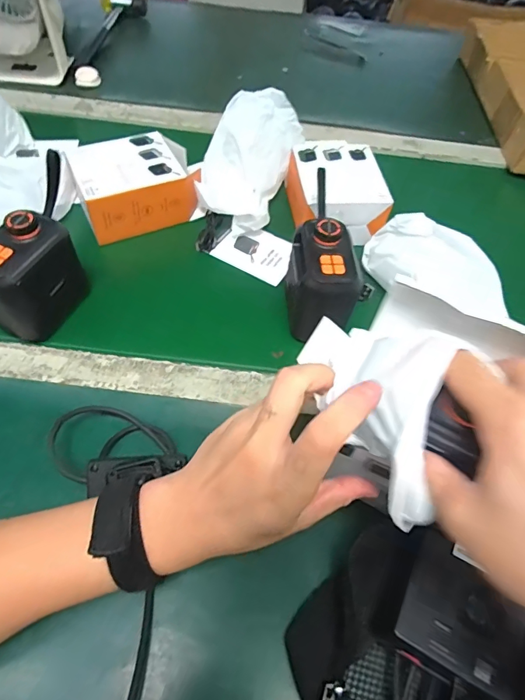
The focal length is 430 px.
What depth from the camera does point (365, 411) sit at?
20.5 cm

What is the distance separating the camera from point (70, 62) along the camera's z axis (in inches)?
27.29

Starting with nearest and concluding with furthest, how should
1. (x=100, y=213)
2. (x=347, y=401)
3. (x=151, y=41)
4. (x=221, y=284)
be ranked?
(x=347, y=401), (x=100, y=213), (x=221, y=284), (x=151, y=41)

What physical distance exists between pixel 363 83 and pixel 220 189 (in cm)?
44.6

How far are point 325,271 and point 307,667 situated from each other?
0.292 metres

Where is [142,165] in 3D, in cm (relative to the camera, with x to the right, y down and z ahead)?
(-13.4, -20.6, 48.1)

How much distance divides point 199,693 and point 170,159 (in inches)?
19.61

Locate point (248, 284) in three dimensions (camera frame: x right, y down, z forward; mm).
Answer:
(-17, -82, 542)

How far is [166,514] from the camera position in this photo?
248 mm

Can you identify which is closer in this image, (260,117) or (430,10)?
(260,117)

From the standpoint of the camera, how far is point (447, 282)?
0.448 metres

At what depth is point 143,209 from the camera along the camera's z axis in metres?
0.486

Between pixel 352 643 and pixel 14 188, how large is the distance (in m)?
0.508

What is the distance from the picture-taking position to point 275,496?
0.219m

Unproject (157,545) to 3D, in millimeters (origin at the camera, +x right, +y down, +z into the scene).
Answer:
(-59, 111, 243)

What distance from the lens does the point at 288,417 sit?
0.229 meters

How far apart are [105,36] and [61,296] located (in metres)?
0.640

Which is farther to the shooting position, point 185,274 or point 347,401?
point 185,274

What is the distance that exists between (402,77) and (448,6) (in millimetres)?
1070

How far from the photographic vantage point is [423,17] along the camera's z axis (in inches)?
59.33

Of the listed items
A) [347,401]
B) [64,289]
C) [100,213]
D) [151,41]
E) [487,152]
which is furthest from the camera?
[151,41]

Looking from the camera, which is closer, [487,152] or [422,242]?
[422,242]

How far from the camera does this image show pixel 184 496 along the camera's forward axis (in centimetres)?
24.9
